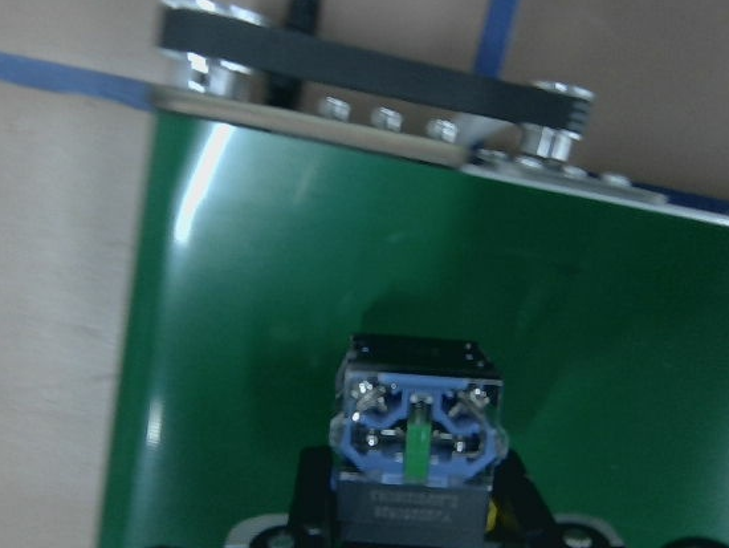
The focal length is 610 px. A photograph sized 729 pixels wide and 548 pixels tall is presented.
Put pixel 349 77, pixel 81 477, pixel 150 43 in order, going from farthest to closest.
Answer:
pixel 81 477, pixel 150 43, pixel 349 77

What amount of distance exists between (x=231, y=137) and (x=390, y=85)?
4.5 cm

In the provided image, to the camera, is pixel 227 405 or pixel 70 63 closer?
pixel 227 405

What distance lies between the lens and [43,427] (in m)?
0.24

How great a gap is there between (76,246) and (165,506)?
0.10 meters

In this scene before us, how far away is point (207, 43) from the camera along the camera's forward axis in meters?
0.14

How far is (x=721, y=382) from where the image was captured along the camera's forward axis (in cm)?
17.5

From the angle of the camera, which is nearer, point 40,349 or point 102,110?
point 102,110

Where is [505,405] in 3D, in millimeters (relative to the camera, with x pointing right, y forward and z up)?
(39, 172, -37)

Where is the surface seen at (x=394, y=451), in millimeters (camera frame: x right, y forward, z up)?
(6, 132, -38)

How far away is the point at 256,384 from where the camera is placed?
166 mm

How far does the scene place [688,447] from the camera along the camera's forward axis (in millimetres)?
180

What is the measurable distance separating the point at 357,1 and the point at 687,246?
0.425ft

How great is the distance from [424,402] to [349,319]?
0.04 meters

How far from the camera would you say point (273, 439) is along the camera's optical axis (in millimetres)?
171

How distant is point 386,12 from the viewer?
0.682ft

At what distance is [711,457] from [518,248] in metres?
0.09

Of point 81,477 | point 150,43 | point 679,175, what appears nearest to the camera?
point 150,43

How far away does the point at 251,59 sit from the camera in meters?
0.15

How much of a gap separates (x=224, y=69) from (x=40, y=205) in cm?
11.0

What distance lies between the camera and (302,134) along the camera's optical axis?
0.489 ft

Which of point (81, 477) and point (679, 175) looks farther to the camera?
point (81, 477)

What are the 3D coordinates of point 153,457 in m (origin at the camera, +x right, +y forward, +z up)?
(-0.058, 0.170, -0.050)
